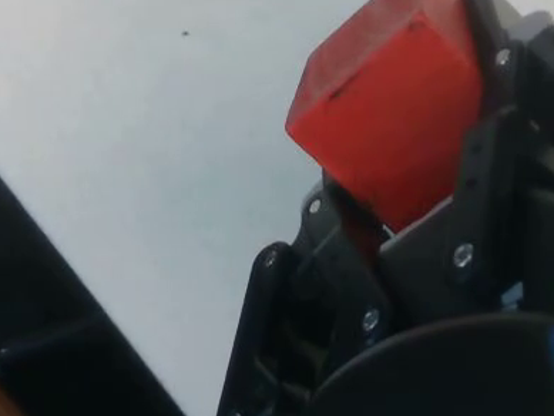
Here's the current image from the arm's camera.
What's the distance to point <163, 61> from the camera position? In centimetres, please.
roughly 47 cm
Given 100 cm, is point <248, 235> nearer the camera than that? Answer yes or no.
yes
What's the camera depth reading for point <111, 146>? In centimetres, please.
roughly 52 cm
